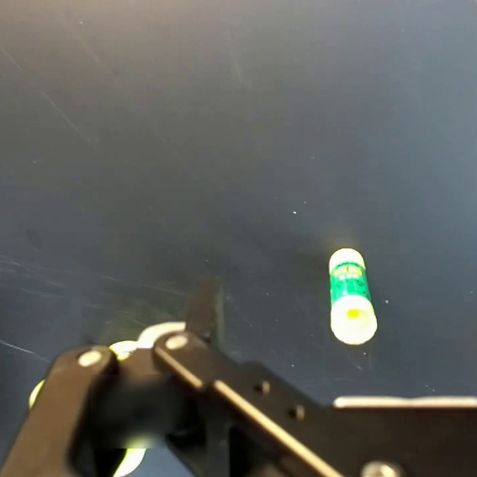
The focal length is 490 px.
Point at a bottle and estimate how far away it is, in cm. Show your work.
Position in the image: (350, 291)
Edges: (330, 297), (370, 296)
Span in pixels = sqrt((370 - 330)^2 + (297 - 296)^2) = 40 px
Physical span ≈ 2.8 cm
Distance from the camera = focal length * physical span / span in pixels = 490 * 2.8 / 40 = 34.3 cm
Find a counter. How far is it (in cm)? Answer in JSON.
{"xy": [210, 132], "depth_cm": 41.7}
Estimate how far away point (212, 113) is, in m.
0.411
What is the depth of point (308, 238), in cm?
43.9
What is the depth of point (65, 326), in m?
0.501
